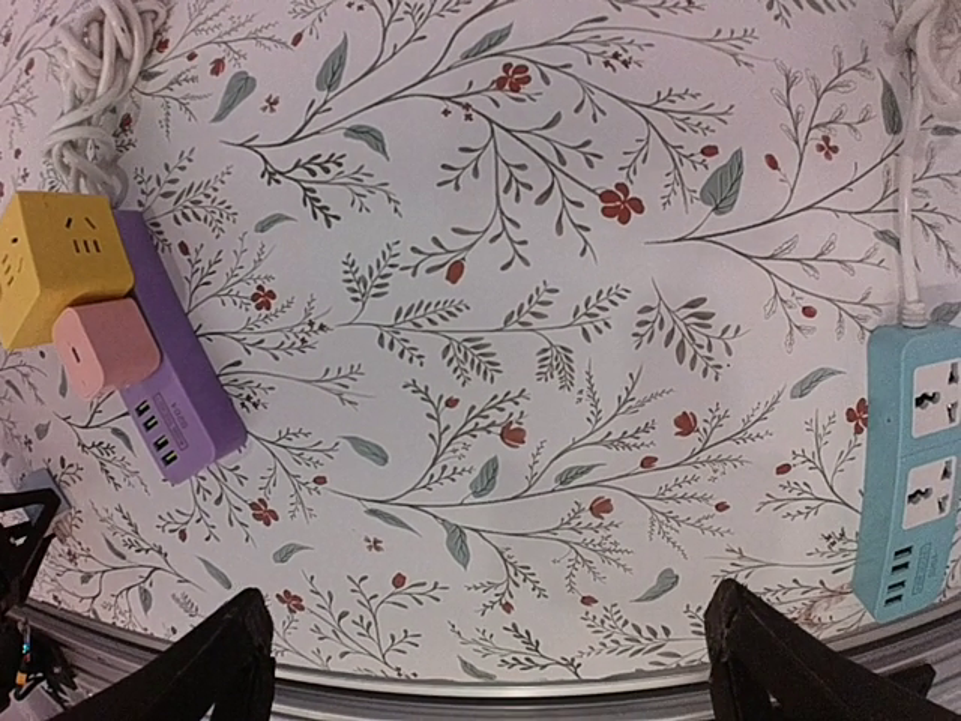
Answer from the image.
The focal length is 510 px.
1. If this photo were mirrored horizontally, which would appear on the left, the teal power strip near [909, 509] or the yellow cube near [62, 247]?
the teal power strip
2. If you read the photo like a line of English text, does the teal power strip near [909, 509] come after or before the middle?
after
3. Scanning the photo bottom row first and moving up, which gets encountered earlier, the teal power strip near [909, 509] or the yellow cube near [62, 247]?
the teal power strip
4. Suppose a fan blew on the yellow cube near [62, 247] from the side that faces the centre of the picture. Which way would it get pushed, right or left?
left
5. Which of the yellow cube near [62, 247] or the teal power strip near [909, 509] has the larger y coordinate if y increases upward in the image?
the yellow cube
